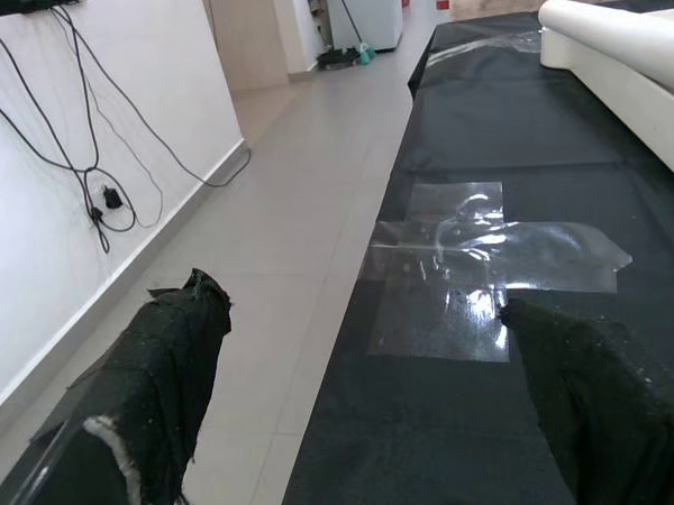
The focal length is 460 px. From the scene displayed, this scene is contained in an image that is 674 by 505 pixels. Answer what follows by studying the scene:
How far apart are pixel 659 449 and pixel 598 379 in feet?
0.040

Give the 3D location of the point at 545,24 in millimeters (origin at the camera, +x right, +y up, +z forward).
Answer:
(217, 238, 470)

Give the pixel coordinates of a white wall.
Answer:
(81, 150)

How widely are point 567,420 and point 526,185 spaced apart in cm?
26.3

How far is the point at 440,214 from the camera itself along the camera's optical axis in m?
0.297

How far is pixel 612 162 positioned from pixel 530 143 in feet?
0.211

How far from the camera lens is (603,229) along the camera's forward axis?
10.31 inches

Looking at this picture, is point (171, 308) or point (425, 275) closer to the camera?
point (171, 308)

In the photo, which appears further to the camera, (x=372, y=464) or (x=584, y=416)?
(x=372, y=464)

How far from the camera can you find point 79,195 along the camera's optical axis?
4.353ft

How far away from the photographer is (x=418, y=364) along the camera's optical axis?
20.4cm

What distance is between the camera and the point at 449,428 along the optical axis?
17.9cm

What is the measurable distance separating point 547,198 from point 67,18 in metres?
1.470

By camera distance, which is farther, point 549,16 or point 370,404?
point 549,16

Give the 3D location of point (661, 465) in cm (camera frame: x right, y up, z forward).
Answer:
(4.3, -2.8, 6.0)

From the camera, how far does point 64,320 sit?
1283 millimetres

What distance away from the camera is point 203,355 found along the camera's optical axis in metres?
0.086

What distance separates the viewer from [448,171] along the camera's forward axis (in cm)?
34.8
